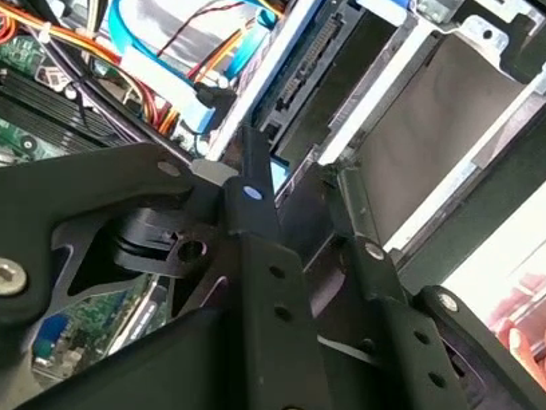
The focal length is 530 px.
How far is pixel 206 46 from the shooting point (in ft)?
1.13

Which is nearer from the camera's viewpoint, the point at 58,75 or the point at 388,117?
the point at 58,75

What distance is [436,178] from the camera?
0.833 ft

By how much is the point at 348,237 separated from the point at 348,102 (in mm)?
88

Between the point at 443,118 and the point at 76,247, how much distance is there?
0.739ft

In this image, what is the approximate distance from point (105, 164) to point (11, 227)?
28 millimetres

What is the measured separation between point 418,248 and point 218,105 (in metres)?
0.10

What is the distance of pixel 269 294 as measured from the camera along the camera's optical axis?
0.278ft

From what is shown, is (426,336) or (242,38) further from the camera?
(242,38)

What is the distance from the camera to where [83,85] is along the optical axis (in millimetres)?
274

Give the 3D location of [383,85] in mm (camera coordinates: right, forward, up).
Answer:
(40, 196, 44)

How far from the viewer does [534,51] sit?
6.93 inches

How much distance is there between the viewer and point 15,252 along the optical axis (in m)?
0.07

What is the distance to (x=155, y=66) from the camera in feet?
0.51

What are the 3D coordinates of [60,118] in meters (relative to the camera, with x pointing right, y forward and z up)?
(-0.142, 0.346, 0.058)

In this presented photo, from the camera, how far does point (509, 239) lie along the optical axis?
41.9 cm

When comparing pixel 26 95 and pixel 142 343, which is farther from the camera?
pixel 26 95

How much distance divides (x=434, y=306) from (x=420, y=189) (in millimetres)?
153

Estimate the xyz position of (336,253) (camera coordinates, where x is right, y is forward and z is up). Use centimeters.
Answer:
(1.5, 12.8, -1.2)

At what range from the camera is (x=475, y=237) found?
0.21 m

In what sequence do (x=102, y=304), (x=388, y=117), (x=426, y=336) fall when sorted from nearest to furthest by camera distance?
(x=426, y=336) → (x=388, y=117) → (x=102, y=304)

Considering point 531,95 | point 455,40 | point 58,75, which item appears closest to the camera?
point 531,95

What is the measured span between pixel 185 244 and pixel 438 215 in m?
0.13
